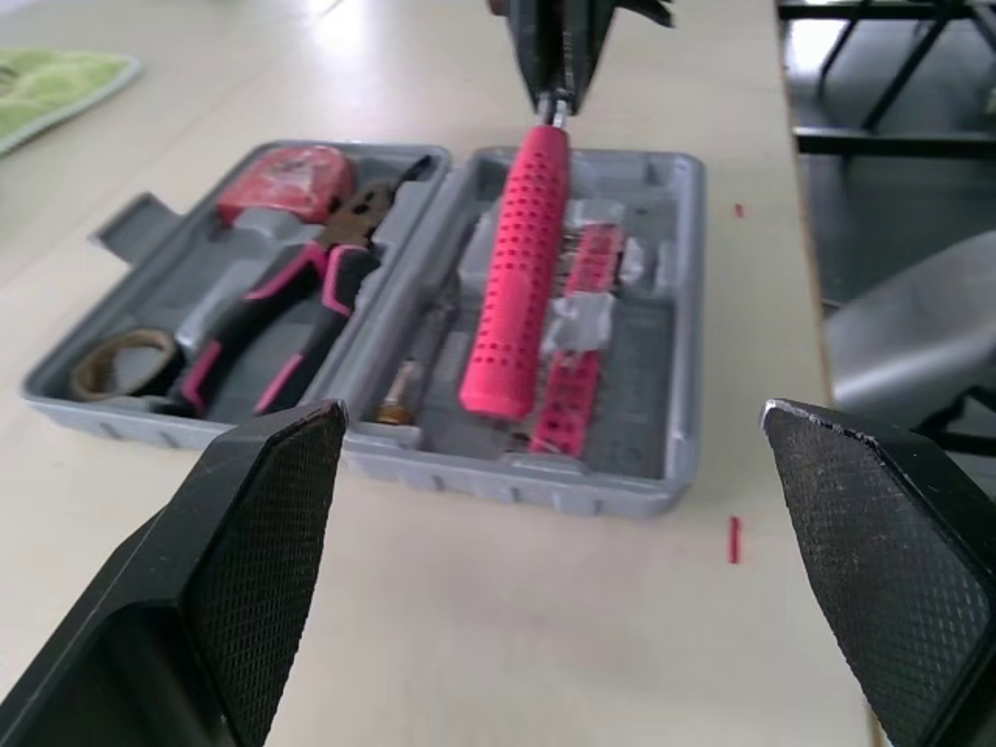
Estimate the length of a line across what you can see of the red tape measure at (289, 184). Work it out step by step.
True span ≈ 6.5 cm
Edge pixels: (229, 185), (353, 183)
Span in the image = √((353 − 229)² + (185 − 183)²) = 124 px
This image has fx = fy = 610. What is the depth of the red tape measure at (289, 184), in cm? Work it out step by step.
Distance from the camera = focal length × true span ÷ span in the image = 610 × 6.5 ÷ 124 = 32.0 cm
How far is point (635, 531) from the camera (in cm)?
18.6
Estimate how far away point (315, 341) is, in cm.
23.3
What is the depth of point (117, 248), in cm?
26.9
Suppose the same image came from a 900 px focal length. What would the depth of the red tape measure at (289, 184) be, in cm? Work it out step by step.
Distance from the camera = focal length × true span ÷ span in the image = 900 × 6.5 ÷ 124 = 47.2 cm
